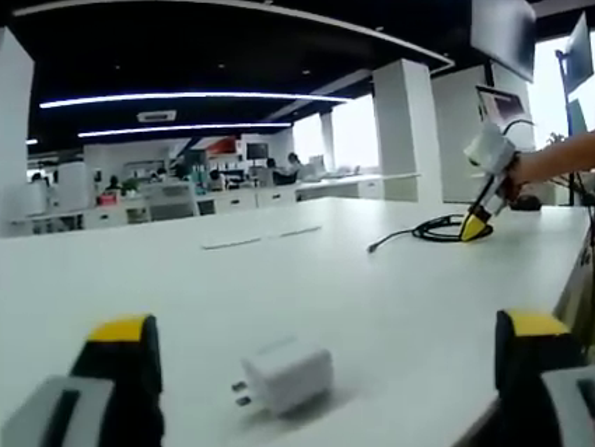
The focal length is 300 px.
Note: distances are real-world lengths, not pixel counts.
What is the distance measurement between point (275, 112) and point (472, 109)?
417.6 cm

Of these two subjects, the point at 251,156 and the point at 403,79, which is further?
the point at 251,156

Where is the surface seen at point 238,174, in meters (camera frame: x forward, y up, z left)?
(6.257, 1.038, 1.285)

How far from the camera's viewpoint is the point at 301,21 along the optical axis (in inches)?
119.73

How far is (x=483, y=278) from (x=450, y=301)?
76mm

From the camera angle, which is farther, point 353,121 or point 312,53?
point 353,121

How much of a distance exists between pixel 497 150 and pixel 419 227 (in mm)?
234

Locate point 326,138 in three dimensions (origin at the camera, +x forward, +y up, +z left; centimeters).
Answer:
(595.1, 177.6, -60.5)

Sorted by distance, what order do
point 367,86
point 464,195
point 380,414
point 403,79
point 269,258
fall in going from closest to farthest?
point 380,414, point 269,258, point 403,79, point 464,195, point 367,86

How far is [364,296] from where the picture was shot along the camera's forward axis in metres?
0.322

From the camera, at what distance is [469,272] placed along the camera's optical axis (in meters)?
0.325

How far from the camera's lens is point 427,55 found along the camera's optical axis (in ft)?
13.304

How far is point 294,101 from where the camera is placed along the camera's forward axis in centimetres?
586.2

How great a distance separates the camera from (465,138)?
4534 millimetres

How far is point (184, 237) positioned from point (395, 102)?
4.523 meters

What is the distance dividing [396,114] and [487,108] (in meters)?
3.990

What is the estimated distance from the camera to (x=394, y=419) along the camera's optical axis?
13.7 cm

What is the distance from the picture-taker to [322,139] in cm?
596.2

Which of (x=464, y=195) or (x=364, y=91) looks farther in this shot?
(x=364, y=91)

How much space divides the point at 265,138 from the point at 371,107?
96.65 inches

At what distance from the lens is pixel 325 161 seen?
6.096 meters

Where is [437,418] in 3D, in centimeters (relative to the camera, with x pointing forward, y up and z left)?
(12.8, -11.6, -7.5)

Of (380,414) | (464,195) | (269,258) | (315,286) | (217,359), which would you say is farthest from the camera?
(464,195)
